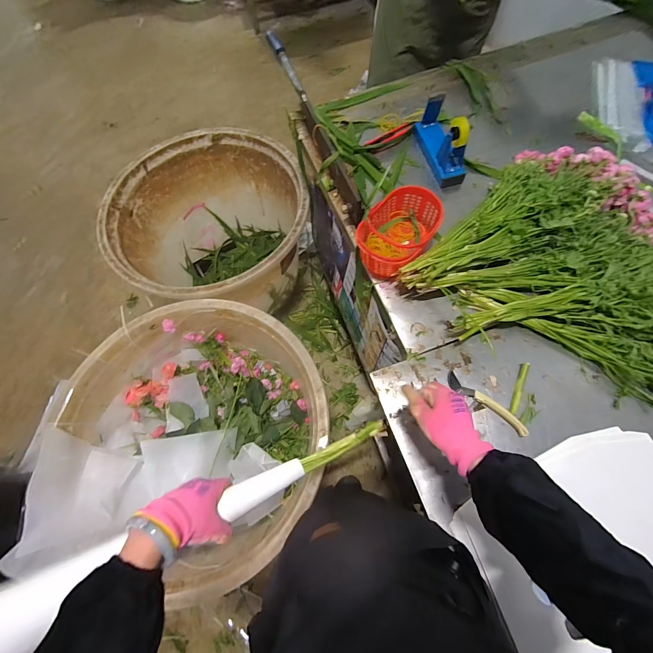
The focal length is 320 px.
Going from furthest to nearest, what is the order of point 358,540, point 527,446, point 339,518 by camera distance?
1. point 527,446
2. point 339,518
3. point 358,540

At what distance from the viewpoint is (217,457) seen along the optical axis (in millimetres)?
992

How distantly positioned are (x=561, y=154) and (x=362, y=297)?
608 mm

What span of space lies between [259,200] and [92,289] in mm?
1011

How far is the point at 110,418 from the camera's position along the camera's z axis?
0.974m

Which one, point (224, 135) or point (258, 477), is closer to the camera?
point (258, 477)

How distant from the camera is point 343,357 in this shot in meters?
1.461

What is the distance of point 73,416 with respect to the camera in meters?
0.881

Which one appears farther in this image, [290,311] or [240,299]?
[290,311]

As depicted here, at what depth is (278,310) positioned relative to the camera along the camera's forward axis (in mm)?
1487

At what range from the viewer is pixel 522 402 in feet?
2.011

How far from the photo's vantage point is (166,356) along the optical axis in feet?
3.561

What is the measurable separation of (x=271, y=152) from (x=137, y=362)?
90.9 cm

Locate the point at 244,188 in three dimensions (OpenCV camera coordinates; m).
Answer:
(-0.380, -0.641, 1.487)

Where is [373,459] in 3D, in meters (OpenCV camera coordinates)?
(0.192, 0.541, 1.299)

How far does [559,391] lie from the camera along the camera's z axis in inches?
24.32

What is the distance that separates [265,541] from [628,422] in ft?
2.577

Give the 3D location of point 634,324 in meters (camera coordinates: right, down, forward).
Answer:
(0.578, -0.003, 0.600)

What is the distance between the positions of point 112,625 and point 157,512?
9.3 cm

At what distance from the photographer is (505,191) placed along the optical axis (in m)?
0.749

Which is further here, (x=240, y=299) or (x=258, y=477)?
(x=240, y=299)

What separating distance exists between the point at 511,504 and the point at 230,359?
37.37 inches

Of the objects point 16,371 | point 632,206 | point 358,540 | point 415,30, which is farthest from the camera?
point 16,371
